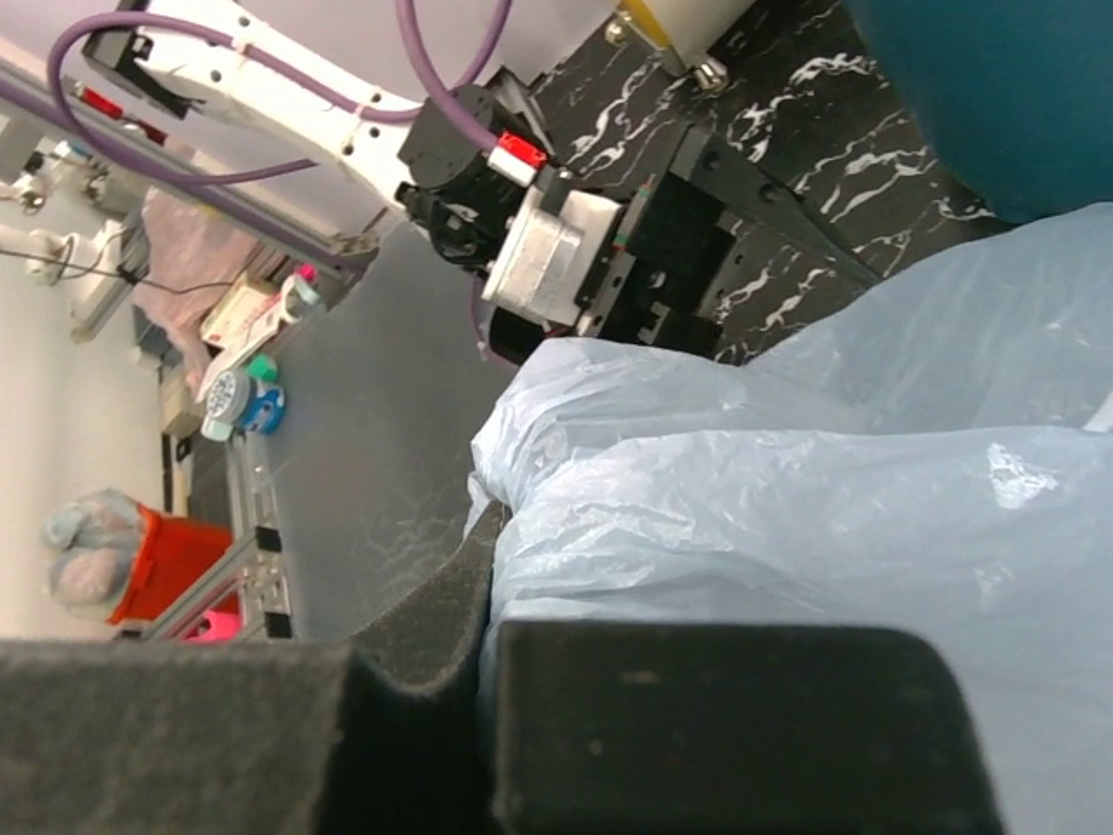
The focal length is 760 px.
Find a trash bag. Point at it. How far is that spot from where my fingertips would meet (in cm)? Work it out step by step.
Where the fingertips would meet: at (518, 514), depth: about 14.9 cm
Trash bag: at (93, 529), depth: about 196.4 cm
Forward = object depth - fingertip depth = 196.4 - 14.9 = 181.5 cm
Right of the fingertips: about -121.3 cm
Down from the fingertips: about 25.7 cm
Straight-line distance = sqrt(forward^2 + right^2 + down^2) = sqrt(181.5^2 + (-121.3)^2 + 25.7^2) = 219.8 cm
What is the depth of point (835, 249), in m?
0.341
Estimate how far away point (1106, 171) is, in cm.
36.3
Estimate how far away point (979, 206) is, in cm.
47.3
